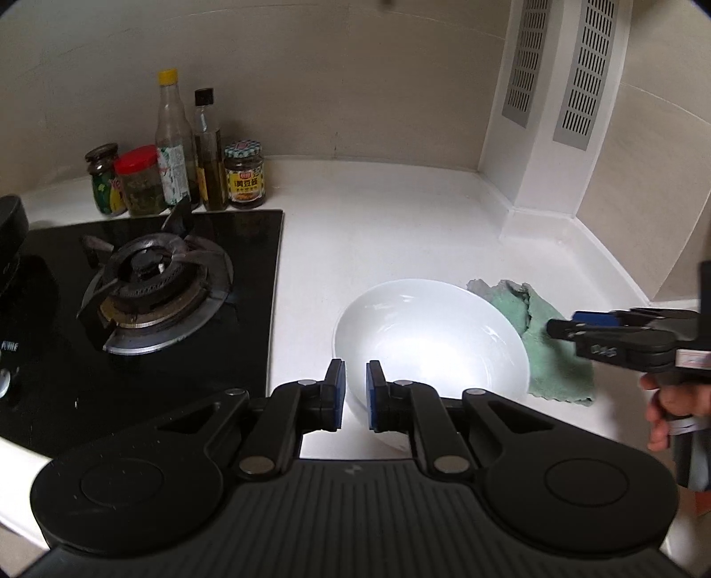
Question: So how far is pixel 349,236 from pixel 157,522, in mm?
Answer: 465

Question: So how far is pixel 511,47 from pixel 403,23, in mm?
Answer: 188

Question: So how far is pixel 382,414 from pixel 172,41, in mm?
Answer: 600

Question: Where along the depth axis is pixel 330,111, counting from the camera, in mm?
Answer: 499

